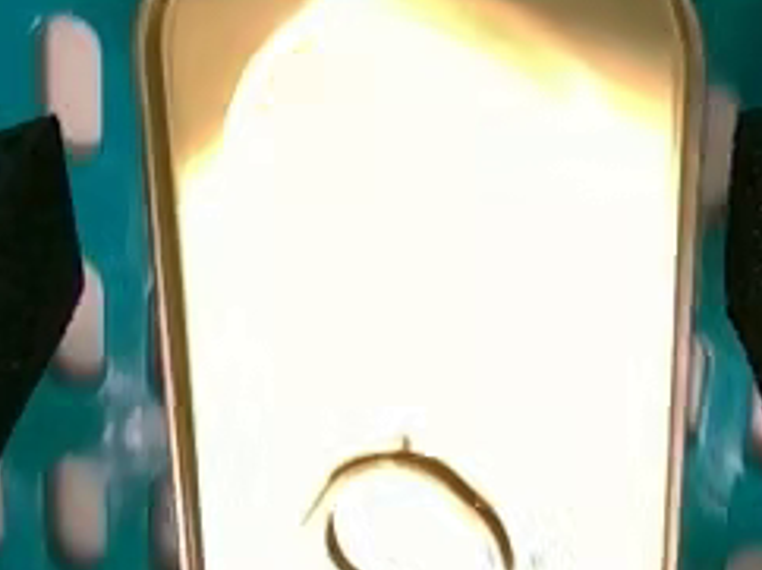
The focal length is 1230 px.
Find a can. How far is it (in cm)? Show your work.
Pixel: (417, 313)
Edge pixels: (155, 321), (691, 321)
Size in pixels = 691 - 155 = 536 px
Physical size: about 6.0 cm
Distance = focal length * physical size / size in pixels = 1230 * 6.0 / 536 = 13.8 cm
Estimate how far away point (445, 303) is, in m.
0.134
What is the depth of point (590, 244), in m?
0.130
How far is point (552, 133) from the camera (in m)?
0.127
